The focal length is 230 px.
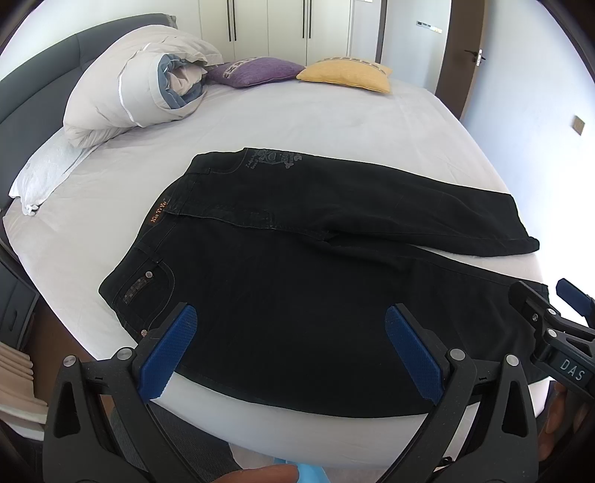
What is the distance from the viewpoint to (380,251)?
1.037 feet

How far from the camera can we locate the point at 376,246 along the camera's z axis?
0.321 meters

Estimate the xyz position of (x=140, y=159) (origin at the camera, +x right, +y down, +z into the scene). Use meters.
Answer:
(-0.418, -0.234, 0.498)

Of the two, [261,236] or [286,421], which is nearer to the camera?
[286,421]

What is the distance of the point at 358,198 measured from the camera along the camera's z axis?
1.220 ft

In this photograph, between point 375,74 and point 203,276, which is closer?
point 203,276

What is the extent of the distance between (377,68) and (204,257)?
115.8 centimetres

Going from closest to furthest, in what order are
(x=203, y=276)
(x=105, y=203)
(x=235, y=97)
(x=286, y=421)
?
1. (x=286, y=421)
2. (x=203, y=276)
3. (x=105, y=203)
4. (x=235, y=97)

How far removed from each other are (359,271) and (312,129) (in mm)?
415

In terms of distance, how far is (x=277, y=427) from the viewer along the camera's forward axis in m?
0.191

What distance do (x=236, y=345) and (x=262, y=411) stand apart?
86 millimetres

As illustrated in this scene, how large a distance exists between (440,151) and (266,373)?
674 millimetres

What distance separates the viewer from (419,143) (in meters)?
0.522

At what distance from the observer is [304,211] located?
356mm

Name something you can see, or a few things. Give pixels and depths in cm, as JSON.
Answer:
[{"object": "black pants", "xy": [316, 260], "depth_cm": 31.2}]

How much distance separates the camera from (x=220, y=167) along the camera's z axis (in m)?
0.428

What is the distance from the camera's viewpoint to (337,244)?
12.85 inches

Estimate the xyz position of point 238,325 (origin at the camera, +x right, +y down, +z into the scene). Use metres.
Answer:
(-0.063, 0.097, 0.253)
